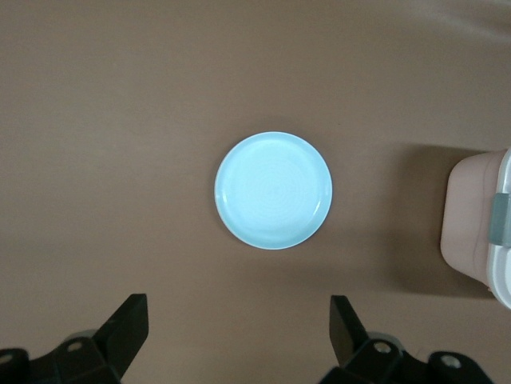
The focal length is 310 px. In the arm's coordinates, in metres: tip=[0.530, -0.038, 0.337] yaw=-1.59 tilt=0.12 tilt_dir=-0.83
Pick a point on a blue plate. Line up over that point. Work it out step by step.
Blue plate: pixel (274, 180)
Spot straight below the gripper: (234, 234)
Offset right in the image ≈ 0.066 m
Offset up in the image ≈ 0.084 m
Image right, in the arm's axes = (cos(yaw), sin(yaw)) = (cos(-1.59), sin(-1.59)) = (-0.019, -1.000)
Image up, in the arm's axes = (-sin(yaw), cos(yaw)) = (1.000, -0.019)
Move = offset right × image right + offset up × image up = 0.066 × (-0.019, -1.000) + 0.084 × (1.000, -0.019) = (0.083, -0.068) m
Goal = tip + move = (0.530, -0.038) + (0.083, -0.068) = (0.613, -0.106) m
Length of the move = √(0.083² + (-0.068)²) = 0.107 m
Lined up already (within 0.02 m)? 0.107 ≥ 0.02, so no
